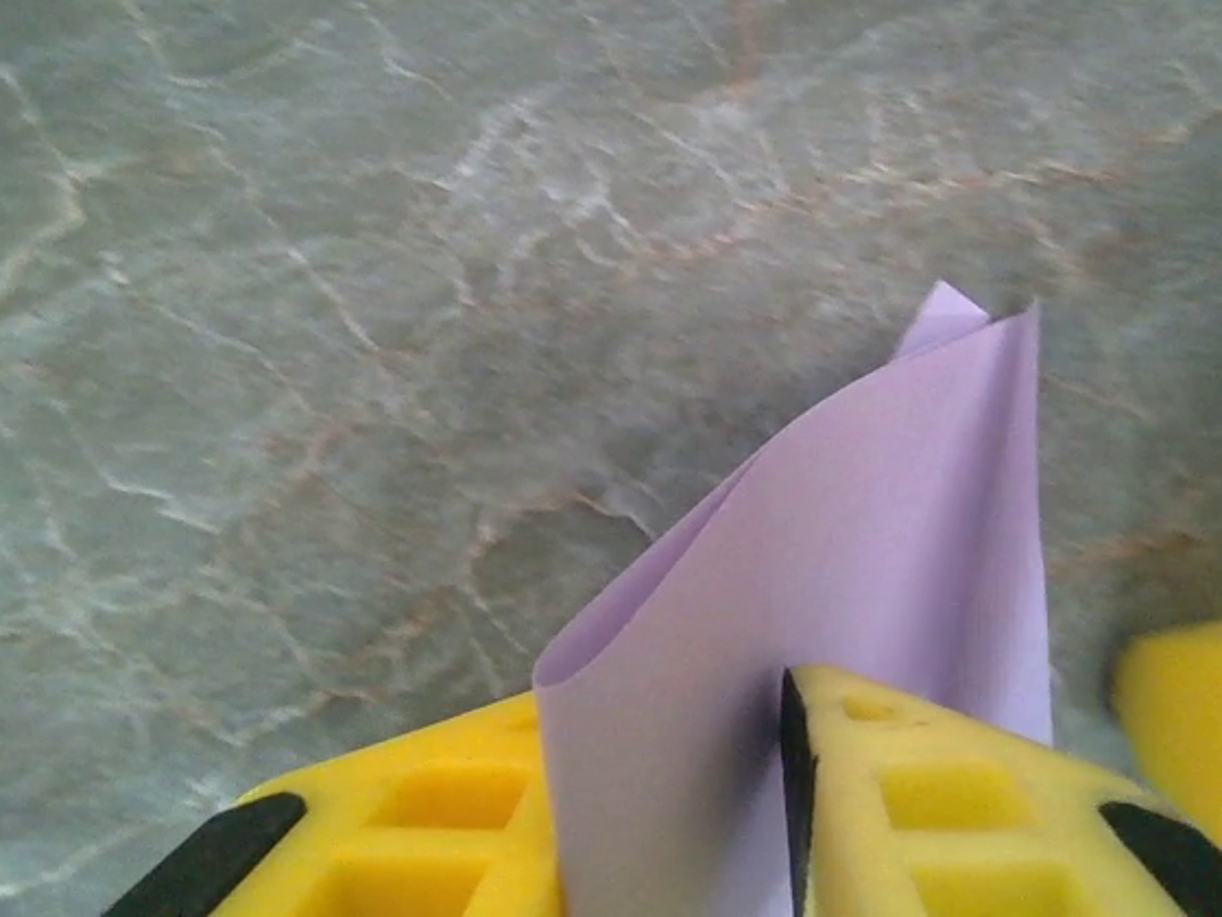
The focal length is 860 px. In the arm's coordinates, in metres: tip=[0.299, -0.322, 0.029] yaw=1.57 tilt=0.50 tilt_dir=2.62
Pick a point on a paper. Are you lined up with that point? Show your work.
Paper: pixel (869, 546)
Going straight down, the gripper lands at: (698, 712)
Error right in the image ≈ 0.026 m
Error up in the image ≈ 0.015 m
Image right, in the arm's axes = (cos(yaw), sin(yaw)) = (cos(1.57), sin(1.57)) = (0.001, 1.000)
Image up, in the arm's axes = (-sin(yaw), cos(yaw)) = (-1.000, 0.001)
Move = error right × image right + error up × image up = 0.026 × (0.001, 1.000) + 0.015 × (-1.000, 0.001) = (-0.015, 0.026) m
Goal = tip + move = (0.299, -0.322) + (-0.015, 0.026) = (0.284, -0.296) m
Length of the move = √((-0.015)² + 0.026²) = 0.030 m
Lined up (within 0.02 m)? 0.030 ≥ 0.02, so no
